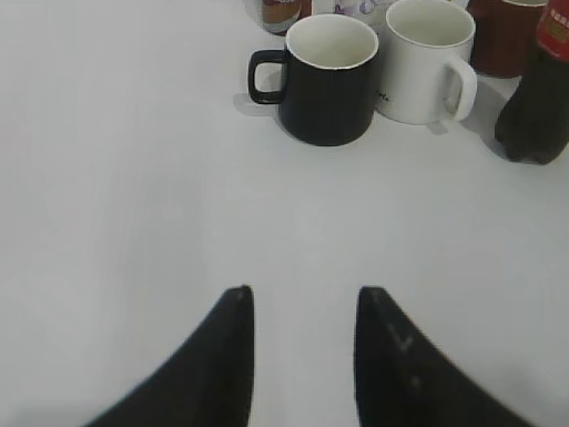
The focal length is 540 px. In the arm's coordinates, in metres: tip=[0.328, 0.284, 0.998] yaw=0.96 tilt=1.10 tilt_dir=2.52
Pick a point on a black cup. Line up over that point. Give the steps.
Black cup: pixel (326, 97)
Going straight down, the gripper lands: below the picture
Offset right in the picture ≈ 0.030 m
Offset up in the picture ≈ 0.302 m
Picture right, in the arm's axes = (cos(yaw), sin(yaw)) = (cos(0.96), sin(0.96)) = (0.574, 0.819)
Picture up, in the arm's axes = (-sin(yaw), cos(yaw)) = (-0.819, 0.574)
Move = offset right × picture right + offset up × picture up = 0.030 × (0.574, 0.819) + 0.302 × (-0.819, 0.574) = (-0.230, 0.198) m
Goal = tip + move = (0.328, 0.284) + (-0.230, 0.198) = (0.098, 0.482) m
Distance to move = √((-0.230)² + 0.198²) = 0.303 m
Already lined up (within 0.02 m)? 0.303 ≥ 0.02, so no
